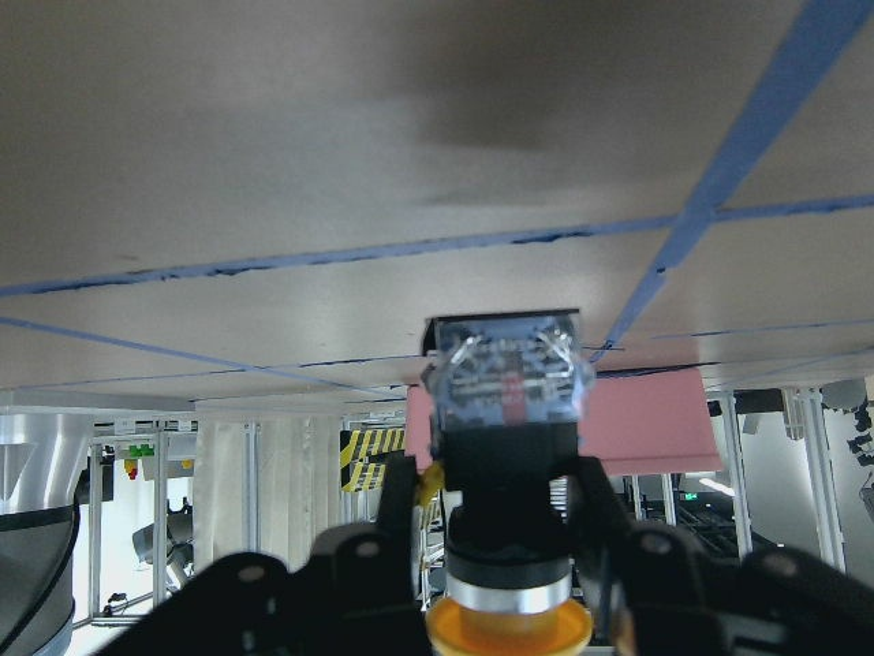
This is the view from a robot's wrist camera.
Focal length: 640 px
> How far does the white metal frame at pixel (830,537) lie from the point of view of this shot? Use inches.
46.9
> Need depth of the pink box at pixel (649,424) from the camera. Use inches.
24.6
